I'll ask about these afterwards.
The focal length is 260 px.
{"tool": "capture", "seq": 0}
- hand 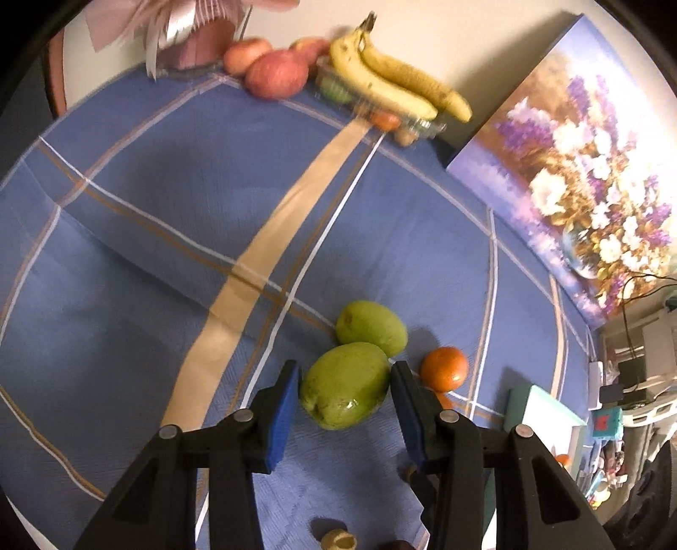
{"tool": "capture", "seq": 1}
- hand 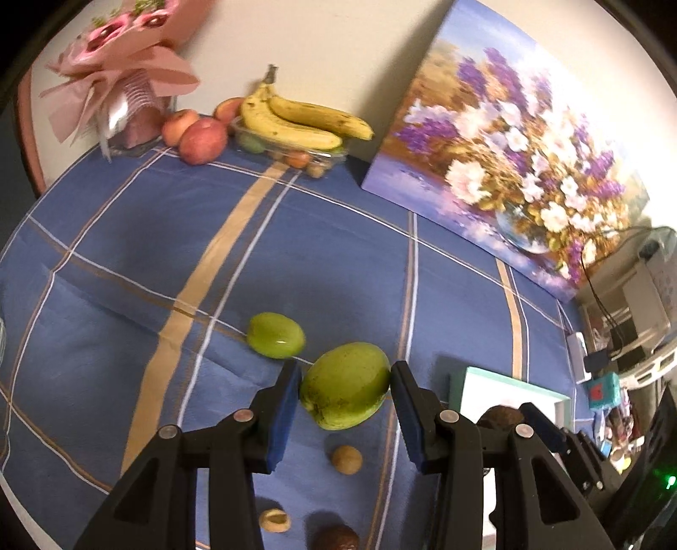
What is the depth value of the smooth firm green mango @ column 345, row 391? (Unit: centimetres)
Around 10.0 cm.
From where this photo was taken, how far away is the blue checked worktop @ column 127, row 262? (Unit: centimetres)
Around 20.9 cm.
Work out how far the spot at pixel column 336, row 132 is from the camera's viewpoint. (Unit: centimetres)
Around 33.0 cm.
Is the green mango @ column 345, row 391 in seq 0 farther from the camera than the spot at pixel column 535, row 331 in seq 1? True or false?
False.
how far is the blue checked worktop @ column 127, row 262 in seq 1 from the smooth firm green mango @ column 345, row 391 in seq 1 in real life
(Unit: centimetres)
Around 27.0 cm.
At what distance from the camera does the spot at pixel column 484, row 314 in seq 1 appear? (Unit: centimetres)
Around 34.1 cm.
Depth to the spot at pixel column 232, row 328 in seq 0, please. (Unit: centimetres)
Around 15.6 cm.
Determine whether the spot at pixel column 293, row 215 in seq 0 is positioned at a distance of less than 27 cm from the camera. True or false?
True.
